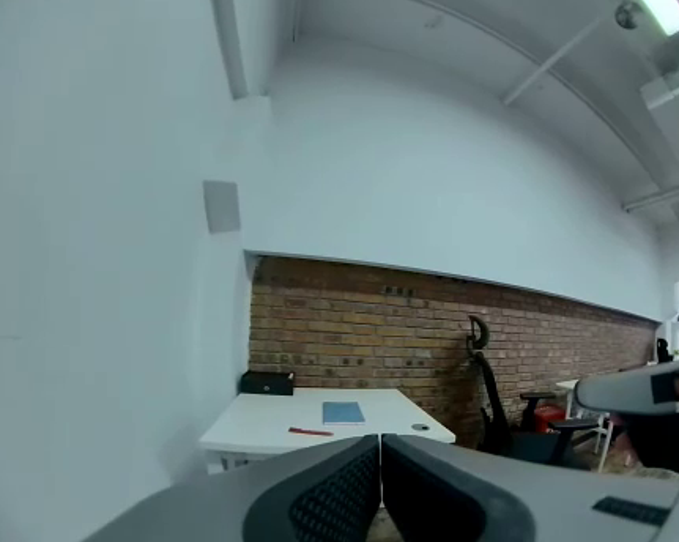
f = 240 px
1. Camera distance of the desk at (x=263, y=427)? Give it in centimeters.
64.1 cm
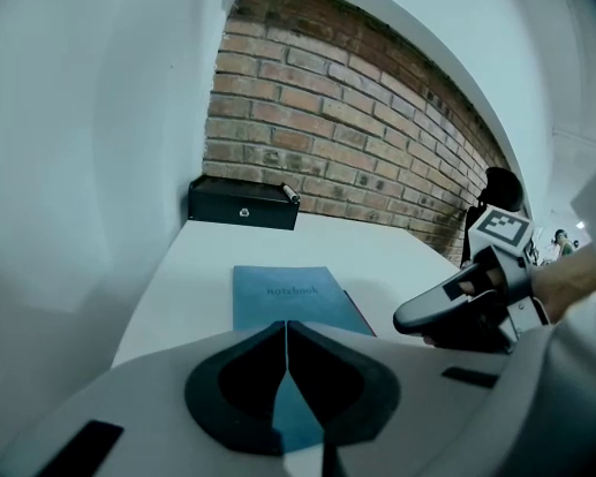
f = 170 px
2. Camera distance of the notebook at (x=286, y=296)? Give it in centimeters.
20.9 cm
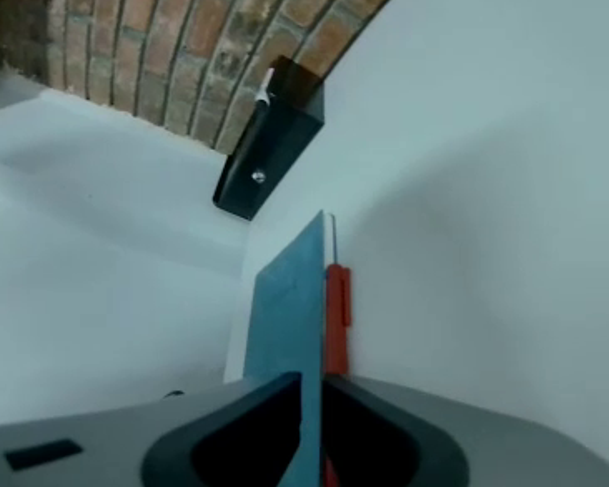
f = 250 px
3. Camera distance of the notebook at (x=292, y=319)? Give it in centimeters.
18.4 cm
